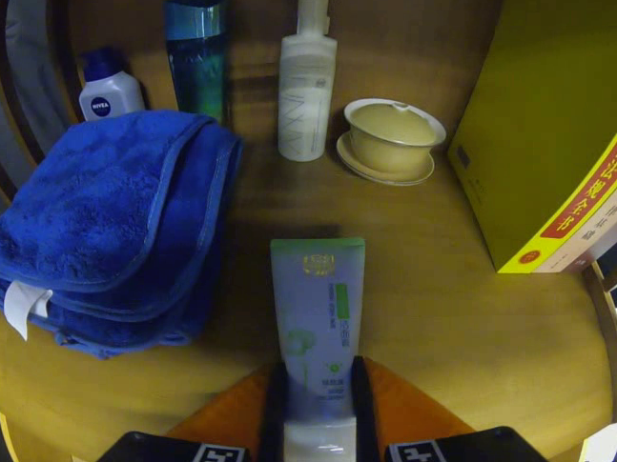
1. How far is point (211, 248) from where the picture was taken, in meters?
0.173 m
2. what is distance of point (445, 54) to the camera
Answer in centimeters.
22.2 cm
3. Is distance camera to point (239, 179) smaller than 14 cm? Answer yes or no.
no
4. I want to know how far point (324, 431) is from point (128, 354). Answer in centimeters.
12.8 cm
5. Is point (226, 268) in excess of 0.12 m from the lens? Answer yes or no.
yes
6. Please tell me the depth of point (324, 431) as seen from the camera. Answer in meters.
0.110 m
